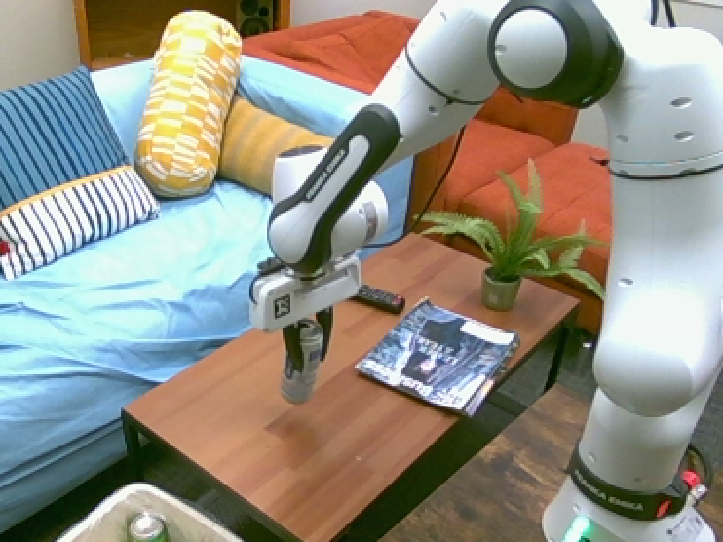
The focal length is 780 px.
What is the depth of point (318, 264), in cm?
98.2
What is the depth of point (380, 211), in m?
1.037
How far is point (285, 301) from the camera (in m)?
1.144
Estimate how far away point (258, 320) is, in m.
1.135
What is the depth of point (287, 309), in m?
1.148
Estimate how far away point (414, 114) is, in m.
0.854
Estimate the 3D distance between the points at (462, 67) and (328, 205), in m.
0.221
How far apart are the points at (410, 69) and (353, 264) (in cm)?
40.1
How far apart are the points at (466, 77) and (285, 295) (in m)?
0.436
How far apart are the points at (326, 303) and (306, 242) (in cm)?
24.4
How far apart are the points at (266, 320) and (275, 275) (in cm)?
6.7
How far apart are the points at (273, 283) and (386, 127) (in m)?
0.334
